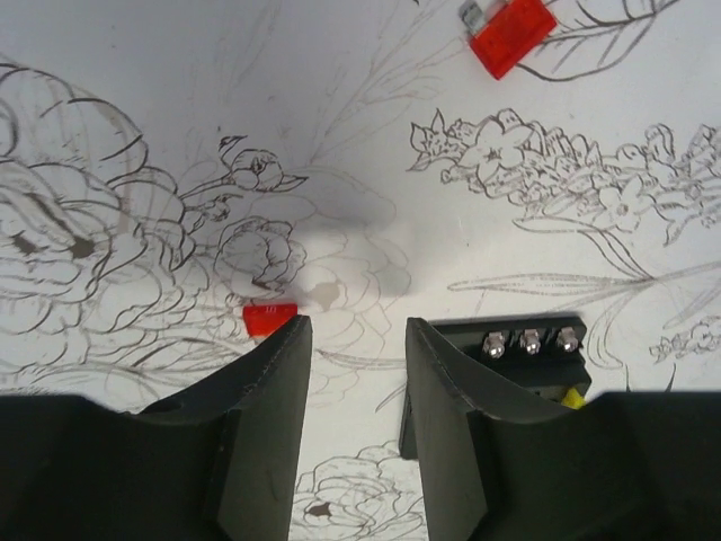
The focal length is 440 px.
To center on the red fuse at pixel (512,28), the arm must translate right.
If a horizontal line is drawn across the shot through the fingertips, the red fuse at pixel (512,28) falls above it.
